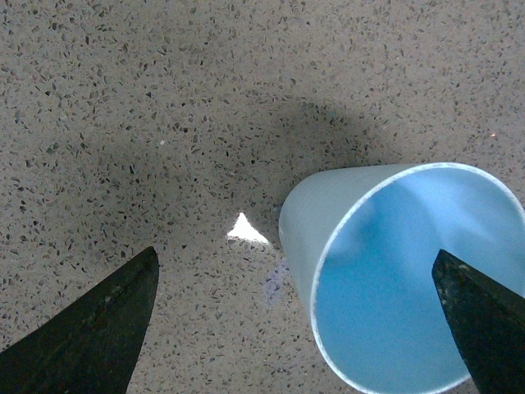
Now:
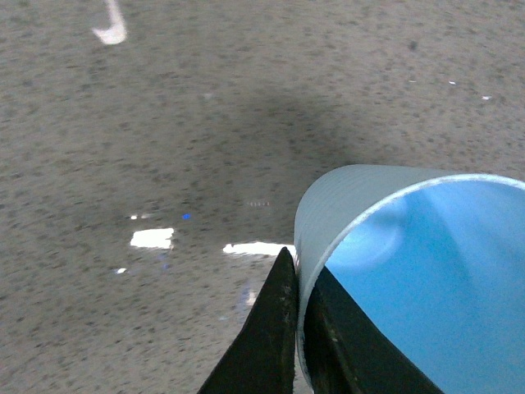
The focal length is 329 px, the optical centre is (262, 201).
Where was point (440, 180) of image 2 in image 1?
moved
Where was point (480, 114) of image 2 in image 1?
out of view
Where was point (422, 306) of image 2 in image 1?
out of view
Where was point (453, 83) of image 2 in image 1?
out of view
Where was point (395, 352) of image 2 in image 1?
on the gripper
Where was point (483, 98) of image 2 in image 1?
out of view
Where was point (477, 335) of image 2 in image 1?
out of view
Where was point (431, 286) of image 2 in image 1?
out of view
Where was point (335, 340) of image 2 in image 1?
on the gripper
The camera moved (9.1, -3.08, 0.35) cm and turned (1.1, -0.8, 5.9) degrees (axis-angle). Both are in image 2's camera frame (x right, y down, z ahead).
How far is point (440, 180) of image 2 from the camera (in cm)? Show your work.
Match in image 1: it moved, so can't triangulate
Depth ~ 6.9 cm
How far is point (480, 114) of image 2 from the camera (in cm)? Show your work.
Match in image 1: out of view, so can't triangulate
Depth ~ 19.7 cm
